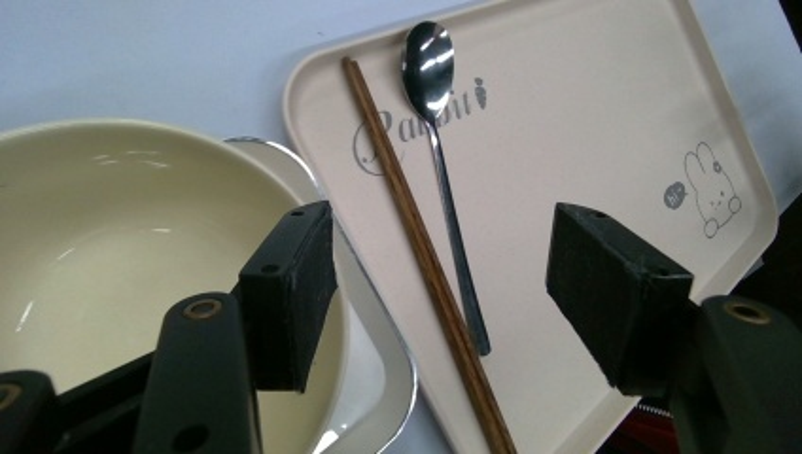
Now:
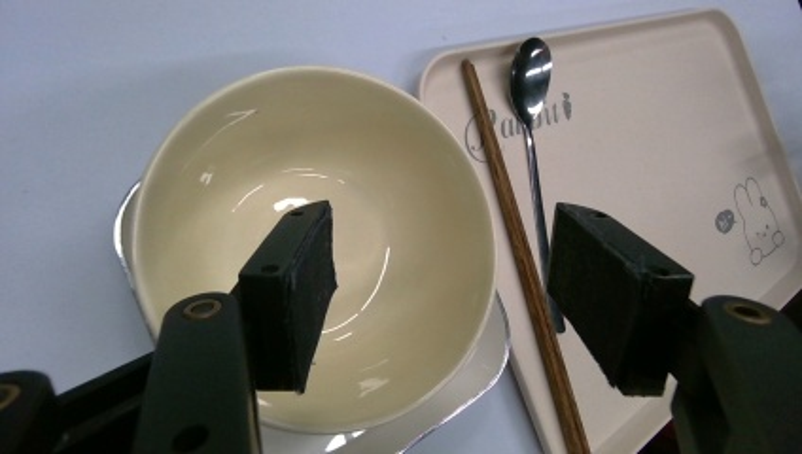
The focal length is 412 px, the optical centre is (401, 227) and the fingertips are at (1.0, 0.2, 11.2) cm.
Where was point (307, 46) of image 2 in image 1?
[135, 67]
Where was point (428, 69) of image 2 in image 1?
[293, 76]
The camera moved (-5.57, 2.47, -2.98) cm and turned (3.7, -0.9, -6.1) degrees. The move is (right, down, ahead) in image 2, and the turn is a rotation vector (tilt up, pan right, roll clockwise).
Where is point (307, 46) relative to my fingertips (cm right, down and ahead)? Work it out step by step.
In image 1: (135, 67)
Lens distortion: small
Without the rotation = (135, 67) rotated by (-3.7, 0.9, 6.1) degrees = (167, 72)
Disparity in x = 167 - 307 = -140 px
Pixels from centre = 167 - 401 = -234 px
Depth = (focal length · move right - pixels from centre · move ahead) / disparity = (412 · (-5.57) - (-234) · (-2.98)) / (-140) = (-2294.84 - 697.32) / (-140) = -2992.16 / (-140) = 21.4 cm
Right of the camera = (x - centre x) · depth / focal length = (307 - 401) · 21.4 / 412 = -4.9 cm
Down from the camera = (y - centre y) · depth / focal length = (46 - 227) · 21.4 / 412 = -9.4 cm
From the fingertips = (right, down, depth) - fingertips = (-4.9, -9.4, 21.4) - (1.0, 0.2, 11.2) = (-5.9, -9.6, 10.2) cm
Between the fingers? no
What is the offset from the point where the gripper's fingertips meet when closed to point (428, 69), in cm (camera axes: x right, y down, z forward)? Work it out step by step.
In image 1: (293, 76)
Lens distortion: small
Without the rotation = (293, 76) rotated by (-3.7, 0.9, 6.1) degrees = (317, 96)
Disparity in x = 317 - 428 = -111 px
Pixels from centre = 317 - 401 = -84 px
Depth = (focal length · move right - pixels from centre · move ahead) / disparity = (412 · (-5.57) - (-84) · (-2.98)) / (-111) = (-2294.84 - 250.32) / (-111) = -2545.16 / (-111) = 22.9 cm
Right of the camera = (x - centre x) · depth / focal length = (428 - 401) · 22.9 / 412 = 1.5 cm
Down from the camera = (y - centre y) · depth / focal length = (69 - 227) · 22.9 / 412 = -8.8 cm
From the fingertips = (right, down, depth) - fingertips = (1.5, -8.8, 22.9) - (1.0, 0.2, 11.2) = (0.5, -9.0, 11.7) cm
Between the fingers? no
